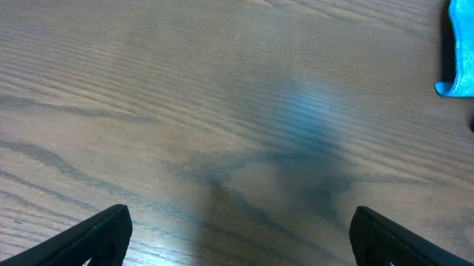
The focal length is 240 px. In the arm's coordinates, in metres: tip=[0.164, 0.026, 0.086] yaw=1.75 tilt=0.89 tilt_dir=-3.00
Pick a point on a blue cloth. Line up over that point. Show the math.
Blue cloth: pixel (460, 89)
Where the gripper would land: (231, 231)
Offset right in the picture ≈ 0.222 m
Offset up in the picture ≈ 0.130 m
Picture right, in the arm's axes = (cos(yaw), sin(yaw)) = (cos(1.75), sin(1.75)) = (-0.178, 0.984)
Picture up, in the arm's axes = (-sin(yaw), cos(yaw)) = (-0.984, -0.178)
Move = offset right · picture right + offset up · picture up = 0.222 · (-0.178, 0.984) + 0.130 · (-0.984, -0.178) = (-0.167, 0.195) m
Goal = tip + move = (0.164, 0.026) + (-0.167, 0.195) = (-0.003, 0.221) m
Distance to move = √((-0.167)² + 0.195²) = 0.257 m
Lined up before moving (within 0.02 m)? 0.257 ≥ 0.02, so no
